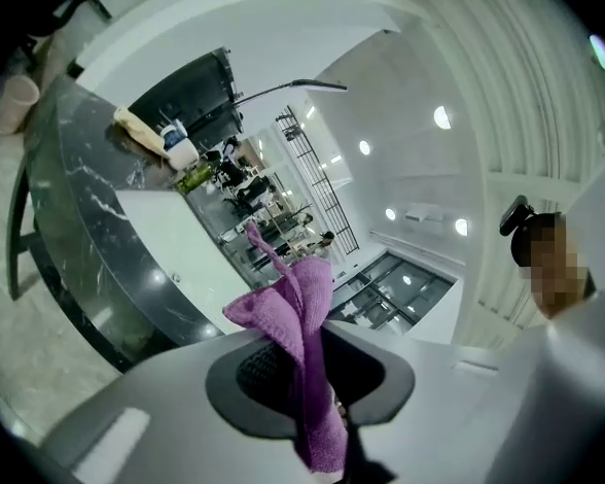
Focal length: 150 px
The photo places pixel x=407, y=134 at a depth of 12 ft.
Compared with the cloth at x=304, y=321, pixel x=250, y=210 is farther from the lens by 12 ft.
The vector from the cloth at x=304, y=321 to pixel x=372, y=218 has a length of 26 ft.
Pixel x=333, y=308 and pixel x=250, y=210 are 15 ft apart.
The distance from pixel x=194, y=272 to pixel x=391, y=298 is 19 ft.
